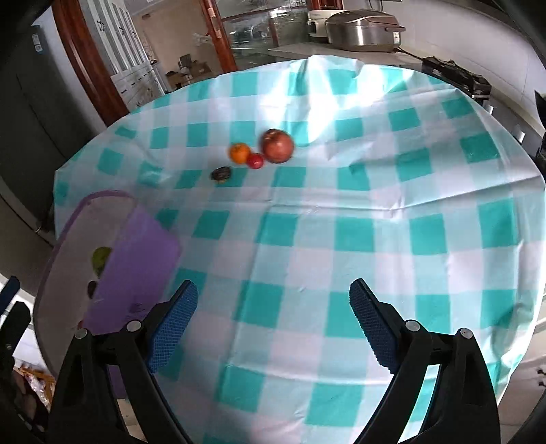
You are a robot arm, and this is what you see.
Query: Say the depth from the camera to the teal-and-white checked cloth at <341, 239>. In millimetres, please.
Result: 279
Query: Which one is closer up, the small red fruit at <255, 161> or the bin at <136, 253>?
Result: bin
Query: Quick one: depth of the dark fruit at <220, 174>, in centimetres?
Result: 38.1
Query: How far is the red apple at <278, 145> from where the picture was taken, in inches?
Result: 14.3
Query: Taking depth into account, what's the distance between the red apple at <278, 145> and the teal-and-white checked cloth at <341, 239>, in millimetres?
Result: 204
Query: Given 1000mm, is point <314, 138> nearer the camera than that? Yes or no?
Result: yes
